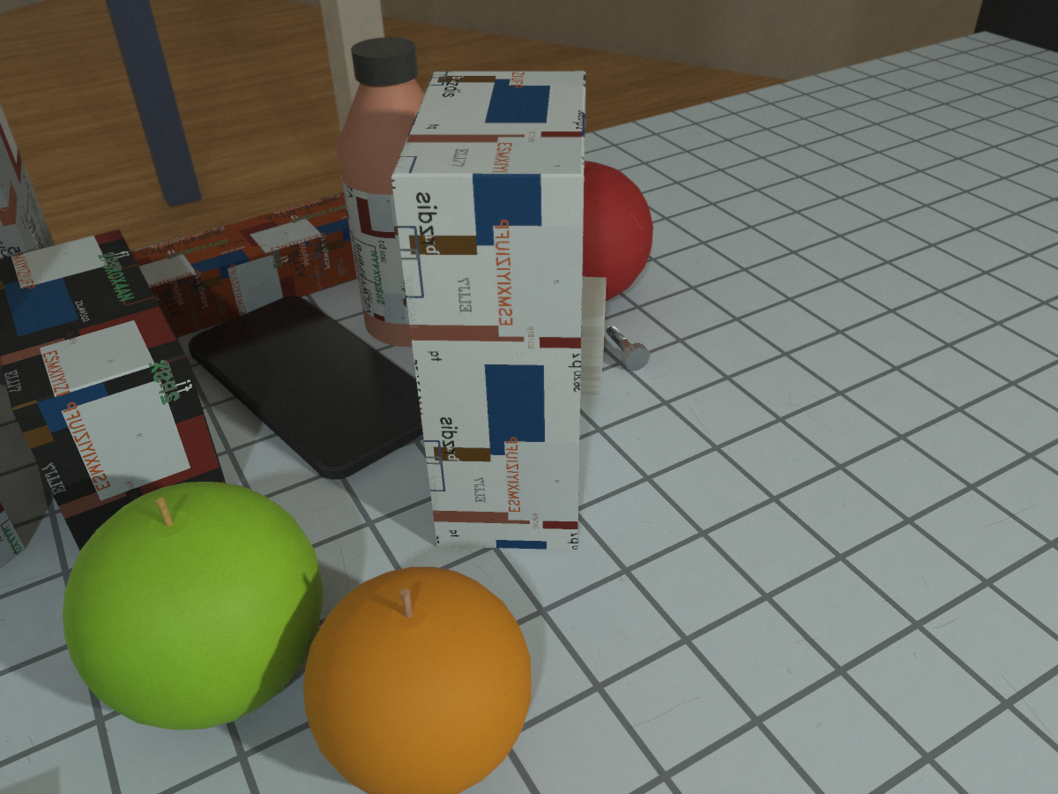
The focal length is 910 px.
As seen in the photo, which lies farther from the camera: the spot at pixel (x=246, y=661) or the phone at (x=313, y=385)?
The phone at (x=313, y=385).

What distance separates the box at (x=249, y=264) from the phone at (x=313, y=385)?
About 98 mm.

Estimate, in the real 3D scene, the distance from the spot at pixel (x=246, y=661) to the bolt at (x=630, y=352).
About 254 mm.

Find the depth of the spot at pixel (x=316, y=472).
About 420 mm.

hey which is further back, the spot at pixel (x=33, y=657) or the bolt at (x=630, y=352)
The bolt at (x=630, y=352).

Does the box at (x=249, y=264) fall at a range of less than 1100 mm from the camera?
Yes.

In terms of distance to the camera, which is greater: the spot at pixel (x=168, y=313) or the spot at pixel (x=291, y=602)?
The spot at pixel (x=168, y=313).

